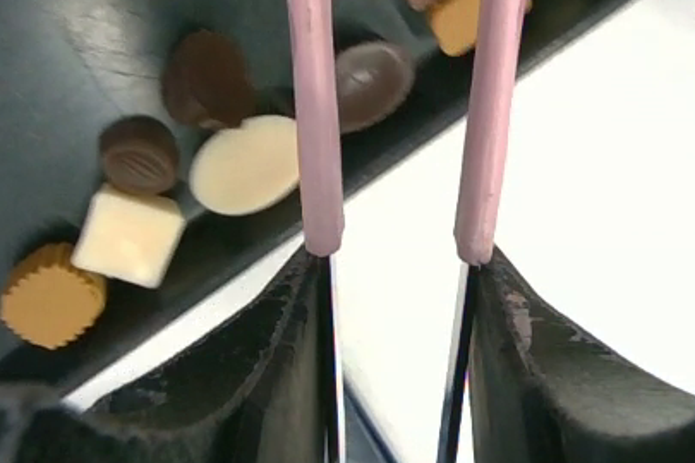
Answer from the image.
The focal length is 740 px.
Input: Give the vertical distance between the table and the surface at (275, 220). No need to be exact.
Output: It's 2 centimetres up.
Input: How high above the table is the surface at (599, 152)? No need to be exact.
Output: It's 0 centimetres up.
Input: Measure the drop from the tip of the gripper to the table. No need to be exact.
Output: I'd estimate 11 centimetres.
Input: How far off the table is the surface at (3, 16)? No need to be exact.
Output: It's 0 centimetres up.
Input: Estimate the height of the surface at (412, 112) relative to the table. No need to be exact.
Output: Its height is 2 centimetres.
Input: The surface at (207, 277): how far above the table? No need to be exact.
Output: It's 2 centimetres up.
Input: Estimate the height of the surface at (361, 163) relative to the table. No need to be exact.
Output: It's 2 centimetres up.
